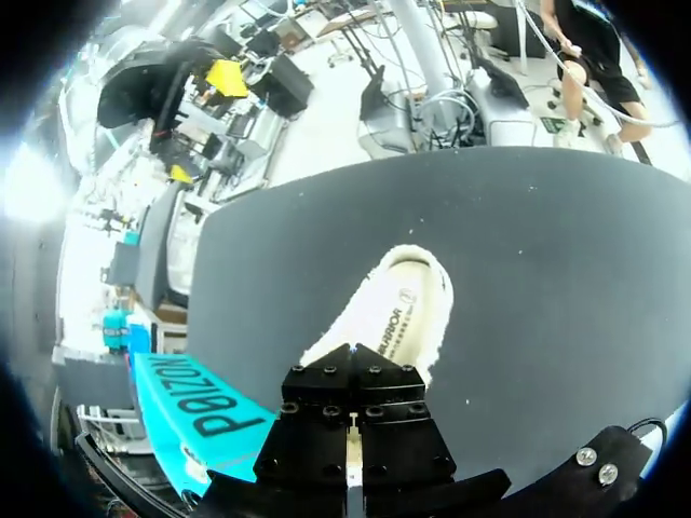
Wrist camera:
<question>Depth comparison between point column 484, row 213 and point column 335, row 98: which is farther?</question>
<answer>point column 335, row 98</answer>
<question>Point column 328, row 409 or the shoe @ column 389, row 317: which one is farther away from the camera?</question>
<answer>the shoe @ column 389, row 317</answer>
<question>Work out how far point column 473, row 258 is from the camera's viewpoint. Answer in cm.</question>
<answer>20.2 cm</answer>
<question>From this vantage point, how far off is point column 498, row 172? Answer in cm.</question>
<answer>20.2 cm</answer>
